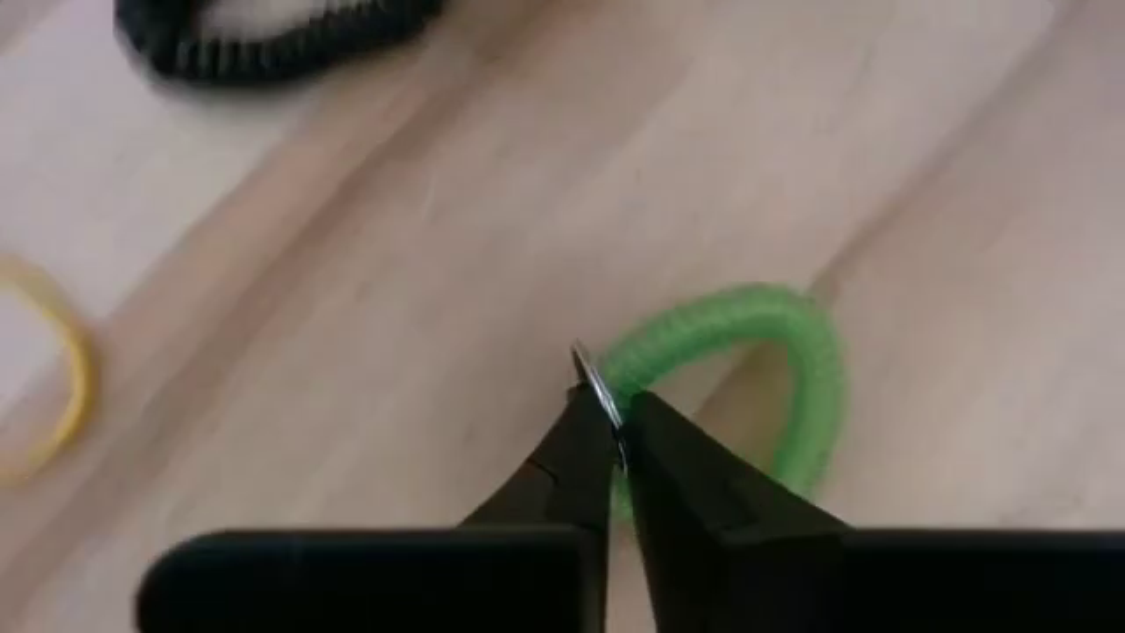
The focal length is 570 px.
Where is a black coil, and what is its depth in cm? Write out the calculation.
Location: (264, 36)
Opposite edges: (127, 43), (399, 43)
Span in the image = 399 − 127 = 272 px
True span ≈ 4.5 cm
Depth = focal length × true span / span in the image = 570 × 4.5 / 272 = 9.4 cm
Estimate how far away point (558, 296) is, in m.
0.11
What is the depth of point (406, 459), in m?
0.11
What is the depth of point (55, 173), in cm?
9.7
